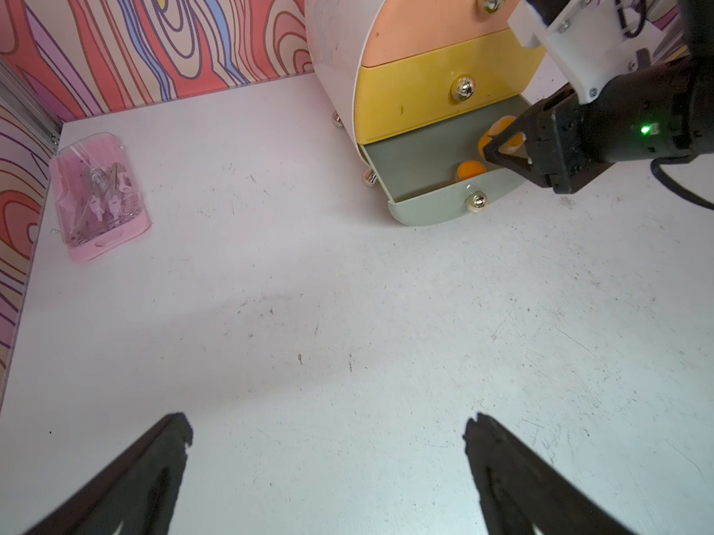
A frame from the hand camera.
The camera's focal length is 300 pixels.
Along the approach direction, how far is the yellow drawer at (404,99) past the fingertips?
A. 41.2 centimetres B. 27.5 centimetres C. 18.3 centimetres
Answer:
B. 27.5 centimetres
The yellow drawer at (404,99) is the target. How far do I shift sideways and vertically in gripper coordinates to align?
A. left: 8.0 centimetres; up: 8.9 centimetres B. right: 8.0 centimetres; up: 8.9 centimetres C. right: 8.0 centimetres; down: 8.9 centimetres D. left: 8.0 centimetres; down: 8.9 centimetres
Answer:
B. right: 8.0 centimetres; up: 8.9 centimetres
